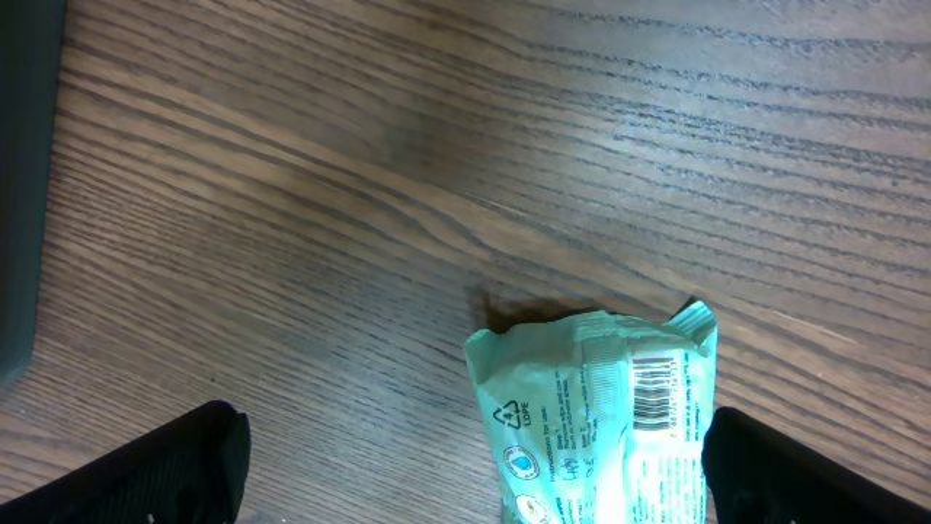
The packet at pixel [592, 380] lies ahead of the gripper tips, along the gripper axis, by 0.050 metres.
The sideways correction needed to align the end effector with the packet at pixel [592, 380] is 0.041 metres to the right.
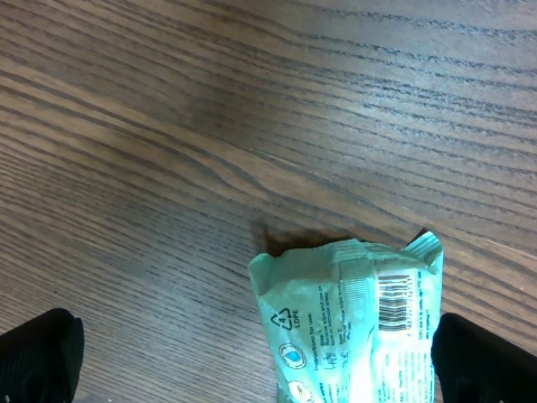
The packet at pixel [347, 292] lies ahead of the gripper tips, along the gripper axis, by 0.050 metres.
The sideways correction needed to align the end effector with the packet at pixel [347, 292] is 0.041 metres to the right.
